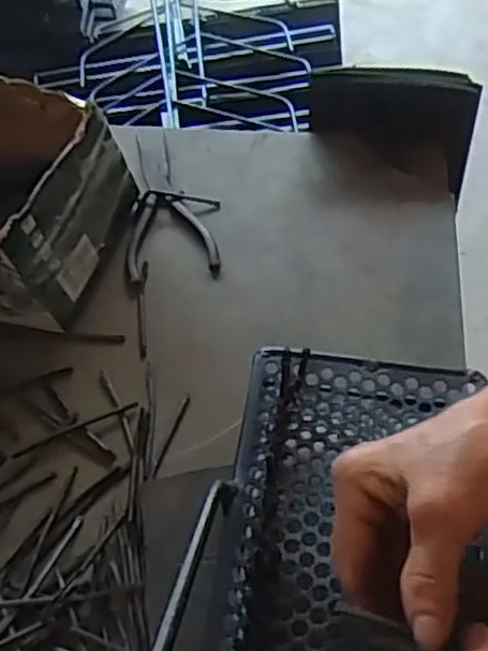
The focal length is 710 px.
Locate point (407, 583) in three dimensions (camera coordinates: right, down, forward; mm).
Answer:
(68, 108, 287)

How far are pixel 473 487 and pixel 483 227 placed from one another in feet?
3.738

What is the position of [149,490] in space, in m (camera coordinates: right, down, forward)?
(-0.065, 0.116, 0.498)

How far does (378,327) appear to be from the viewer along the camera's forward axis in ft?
1.851

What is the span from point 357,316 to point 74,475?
9.82 inches

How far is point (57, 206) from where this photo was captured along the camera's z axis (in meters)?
0.561

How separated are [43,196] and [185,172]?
18.2 centimetres

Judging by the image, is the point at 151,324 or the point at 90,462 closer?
the point at 90,462

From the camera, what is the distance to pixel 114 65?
5.157 feet

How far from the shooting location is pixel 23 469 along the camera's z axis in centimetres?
53.0

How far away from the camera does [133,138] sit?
73.2cm

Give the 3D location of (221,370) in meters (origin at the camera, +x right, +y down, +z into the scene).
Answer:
(-0.017, 0.036, 0.553)

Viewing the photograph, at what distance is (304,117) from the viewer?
138.7 centimetres

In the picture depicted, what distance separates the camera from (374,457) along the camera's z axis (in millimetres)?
314

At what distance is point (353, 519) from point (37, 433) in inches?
12.33

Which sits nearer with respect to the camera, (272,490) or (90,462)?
(272,490)

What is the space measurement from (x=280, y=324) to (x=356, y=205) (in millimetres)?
148

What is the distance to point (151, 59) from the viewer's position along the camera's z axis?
5.178 feet

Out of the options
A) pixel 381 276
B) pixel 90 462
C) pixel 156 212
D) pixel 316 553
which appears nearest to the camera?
pixel 316 553

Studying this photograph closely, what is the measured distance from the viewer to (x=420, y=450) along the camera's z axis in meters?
0.304

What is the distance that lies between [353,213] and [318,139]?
11.6 centimetres

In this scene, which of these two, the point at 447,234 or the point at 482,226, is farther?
the point at 482,226

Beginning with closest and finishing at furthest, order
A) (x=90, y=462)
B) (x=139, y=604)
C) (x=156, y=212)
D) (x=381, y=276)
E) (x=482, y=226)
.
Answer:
(x=139, y=604), (x=90, y=462), (x=381, y=276), (x=156, y=212), (x=482, y=226)
